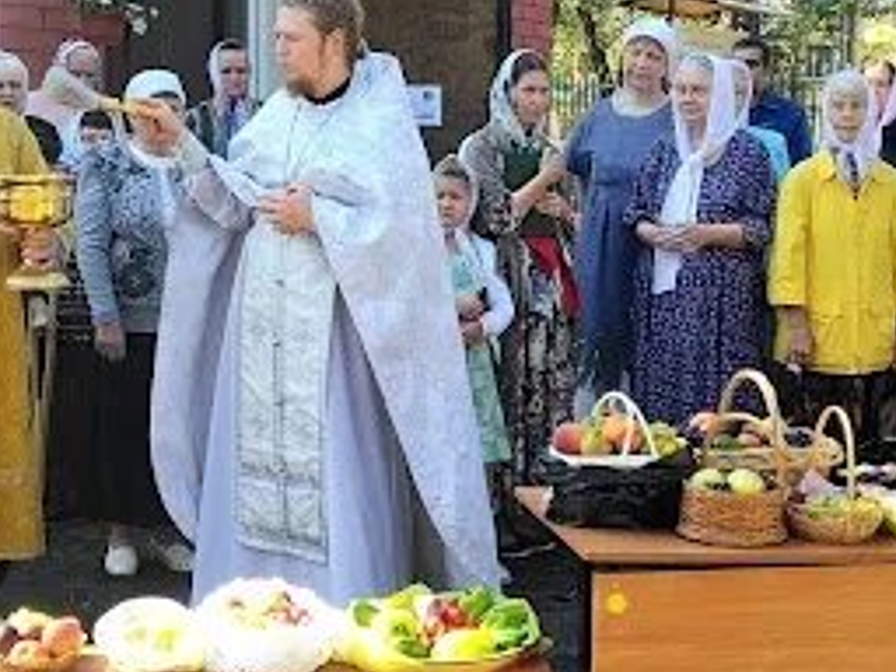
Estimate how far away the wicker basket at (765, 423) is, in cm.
355.9
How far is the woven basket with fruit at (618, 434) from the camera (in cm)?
366.8
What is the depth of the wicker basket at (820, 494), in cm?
347.7
